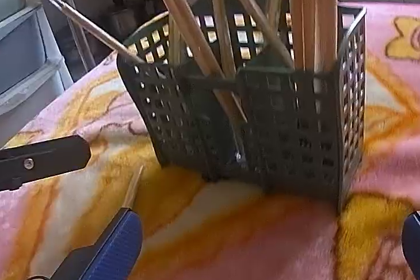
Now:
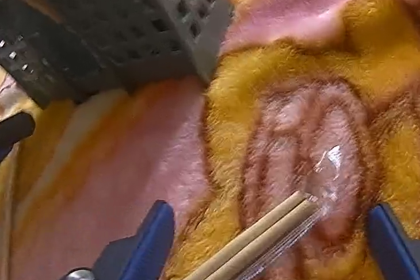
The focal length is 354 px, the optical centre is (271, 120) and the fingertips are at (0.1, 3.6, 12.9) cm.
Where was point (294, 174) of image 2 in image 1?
out of view
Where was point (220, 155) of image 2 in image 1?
[346, 270]
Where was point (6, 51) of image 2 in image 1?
[151, 108]
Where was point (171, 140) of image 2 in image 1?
[307, 247]
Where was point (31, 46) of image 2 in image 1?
[187, 121]
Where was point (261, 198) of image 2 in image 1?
out of view
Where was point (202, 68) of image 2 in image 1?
[341, 201]
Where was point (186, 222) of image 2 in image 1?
out of view
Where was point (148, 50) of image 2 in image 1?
[304, 172]
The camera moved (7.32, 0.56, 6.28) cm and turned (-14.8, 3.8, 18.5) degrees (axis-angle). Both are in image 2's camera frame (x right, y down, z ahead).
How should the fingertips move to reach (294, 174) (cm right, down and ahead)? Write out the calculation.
Same point in image 1: out of view, so can't triangulate
Estimated depth ≈ 13.7 cm
Right of the camera = (x - centre x) * depth / focal length = (294 - 271) * 13.7 / 354 = 0.9 cm
Down from the camera = (y - centre y) * depth / focal length = (174 - 120) * 13.7 / 354 = 2.1 cm
Offset = (right, down, depth) - fingertips = (0.9, 2.1, 13.7) - (0.1, 3.6, 12.9) = (0.8, -1.5, 0.8) cm
Between the fingers? maybe
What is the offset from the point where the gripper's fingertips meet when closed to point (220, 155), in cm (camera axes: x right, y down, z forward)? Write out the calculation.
Same point in image 1: (346, 270)
Lens distortion: too large to triangulate
Estimated depth ≈ 15.5 cm
Right of the camera = (x - centre x) * depth / focal length = (220 - 271) * 15.5 / 354 = -2.2 cm
Down from the camera = (y - centre y) * depth / focal length = (155 - 120) * 15.5 / 354 = 1.5 cm
Offset = (right, down, depth) - fingertips = (-2.2, 1.5, 15.5) - (0.1, 3.6, 12.9) = (-2.3, -2.1, 2.6) cm
Between the fingers? no
